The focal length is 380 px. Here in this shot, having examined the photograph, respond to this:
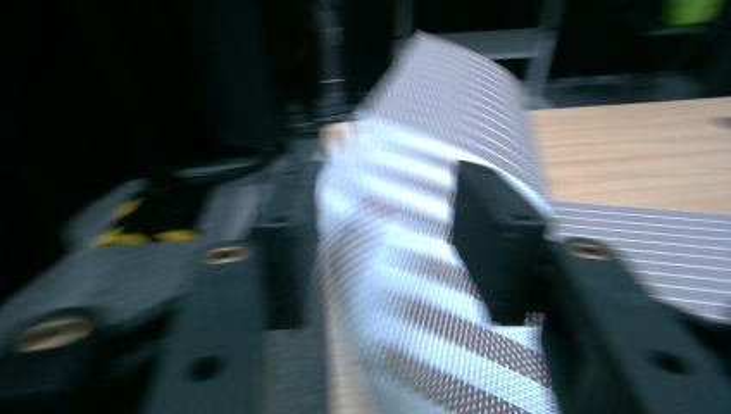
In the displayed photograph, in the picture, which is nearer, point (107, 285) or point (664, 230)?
point (664, 230)

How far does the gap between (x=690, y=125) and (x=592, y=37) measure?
1579 mm

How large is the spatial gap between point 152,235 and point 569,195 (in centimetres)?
118.7

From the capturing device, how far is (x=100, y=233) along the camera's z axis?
120.5cm

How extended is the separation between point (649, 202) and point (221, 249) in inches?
18.13

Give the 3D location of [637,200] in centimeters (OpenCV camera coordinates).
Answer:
(29.0, -0.7, 39.7)

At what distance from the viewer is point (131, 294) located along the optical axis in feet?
3.334

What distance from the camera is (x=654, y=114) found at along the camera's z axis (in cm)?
57.4

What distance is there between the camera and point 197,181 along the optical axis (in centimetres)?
136.2

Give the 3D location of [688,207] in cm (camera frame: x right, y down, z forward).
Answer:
(33.7, 0.1, 38.7)

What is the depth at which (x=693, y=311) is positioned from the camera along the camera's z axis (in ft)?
0.936

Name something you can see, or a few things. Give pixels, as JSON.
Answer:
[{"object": "thin mat", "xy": [449, 95]}]

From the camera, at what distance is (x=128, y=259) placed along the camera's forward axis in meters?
1.120

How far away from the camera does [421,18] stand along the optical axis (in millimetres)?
1635

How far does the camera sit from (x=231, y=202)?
129.4cm

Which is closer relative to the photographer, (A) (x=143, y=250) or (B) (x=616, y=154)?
(B) (x=616, y=154)

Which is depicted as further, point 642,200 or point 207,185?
point 207,185

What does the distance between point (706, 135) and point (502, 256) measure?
0.634 meters
